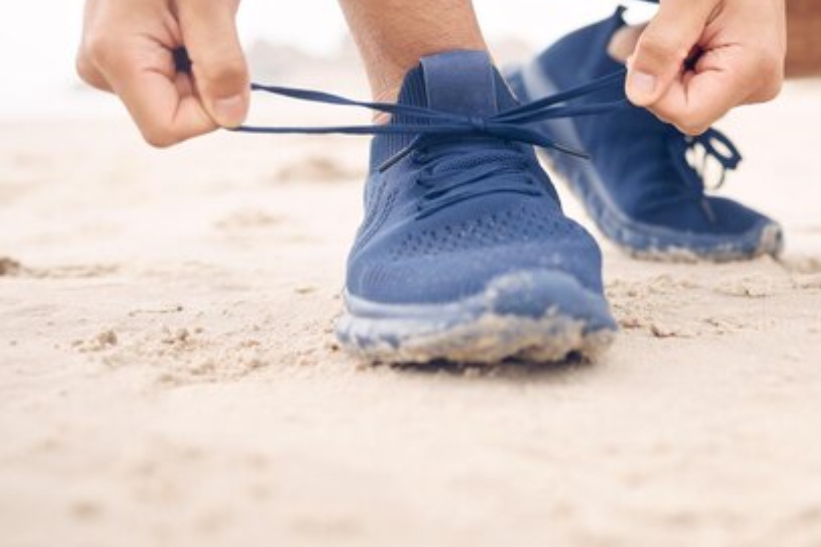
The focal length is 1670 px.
From the viewpoint of this photo, the navy blue running shoe at (464, 229) is 675 mm away.
The mesh shoe upper at (458, 198) lies at roughly 692 mm from the camera.
distance from the navy blue running shoe at (464, 229) to the mesh shoe upper at (458, 198) is roughly 21 mm
The point at (717, 97) has a depth from the camera of 655 mm.
